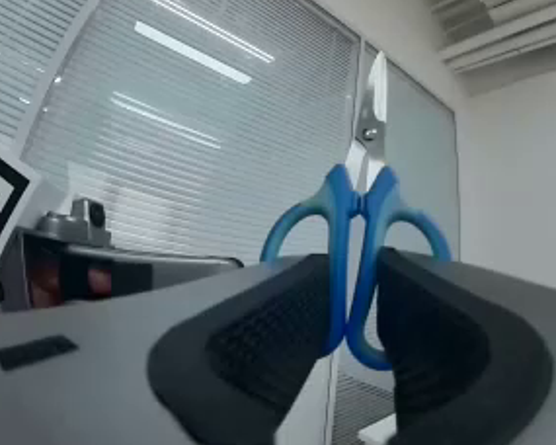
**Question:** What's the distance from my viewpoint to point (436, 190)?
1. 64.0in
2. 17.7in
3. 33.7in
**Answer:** 1. 64.0in

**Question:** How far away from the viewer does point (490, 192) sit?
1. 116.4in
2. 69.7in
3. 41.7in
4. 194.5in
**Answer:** 2. 69.7in

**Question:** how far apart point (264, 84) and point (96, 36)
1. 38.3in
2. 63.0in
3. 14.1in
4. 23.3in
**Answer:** 4. 23.3in

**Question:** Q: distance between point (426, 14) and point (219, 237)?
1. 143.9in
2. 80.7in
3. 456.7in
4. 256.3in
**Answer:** 2. 80.7in

